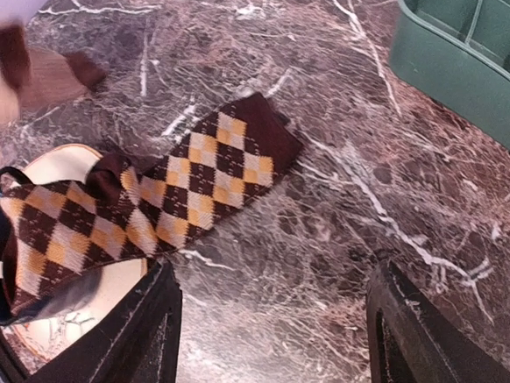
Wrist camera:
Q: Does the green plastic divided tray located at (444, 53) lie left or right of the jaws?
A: Right, I think.
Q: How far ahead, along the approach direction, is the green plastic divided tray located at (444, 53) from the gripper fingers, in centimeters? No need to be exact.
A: Around 15 centimeters forward.
